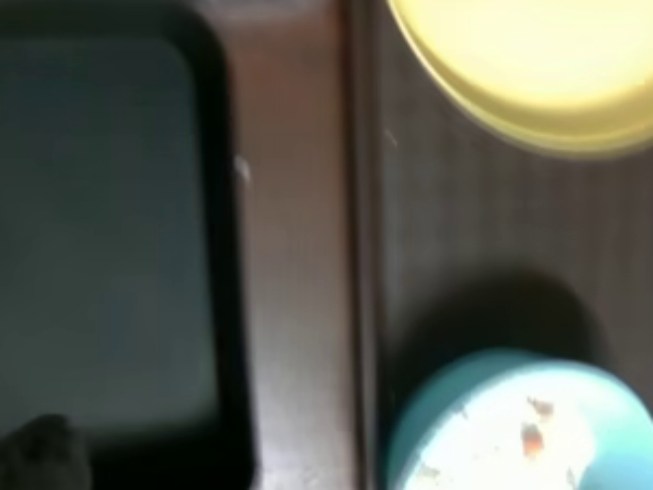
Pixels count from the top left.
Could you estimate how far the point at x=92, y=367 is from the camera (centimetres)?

27.2 cm

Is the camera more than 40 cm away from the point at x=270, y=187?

no

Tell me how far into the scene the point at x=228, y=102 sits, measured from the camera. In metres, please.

0.258 m

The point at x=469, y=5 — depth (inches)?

10.7 in

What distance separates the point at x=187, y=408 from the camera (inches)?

11.2 in

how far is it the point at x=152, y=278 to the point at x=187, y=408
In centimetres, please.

5.5 cm

